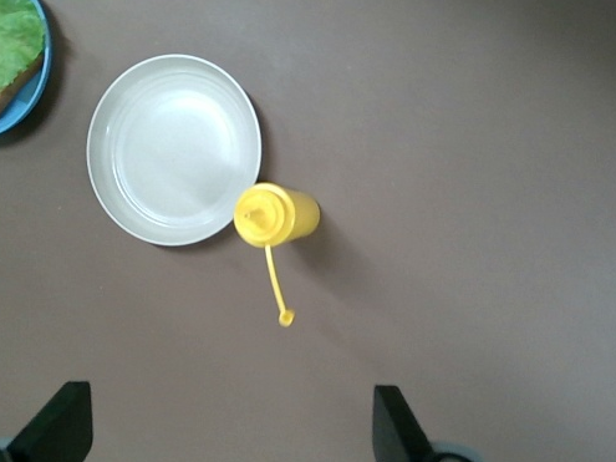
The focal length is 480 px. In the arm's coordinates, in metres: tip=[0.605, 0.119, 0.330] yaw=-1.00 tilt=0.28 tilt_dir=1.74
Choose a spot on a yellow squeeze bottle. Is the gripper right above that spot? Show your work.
Yellow squeeze bottle: pixel (274, 214)
Going straight down, the gripper lands at: (339, 275)
Offset right in the image ≈ -0.029 m
Offset up in the image ≈ 0.062 m
Image right, in the arm's axes = (cos(yaw), sin(yaw)) = (cos(-1.00), sin(-1.00)) = (0.540, -0.841)
Image up, in the arm's axes = (-sin(yaw), cos(yaw)) = (0.841, 0.540)
Move = offset right * image right + offset up * image up = -0.029 * (0.540, -0.841) + 0.062 * (0.841, 0.540) = (0.036, 0.058) m
New position = tip + move = (0.605, 0.119) + (0.036, 0.058) = (0.641, 0.177) m
Length of the move = sqrt(0.036^2 + 0.058^2) = 0.068 m
Lined up (within 0.02 m)? 0.068 >= 0.02, so no
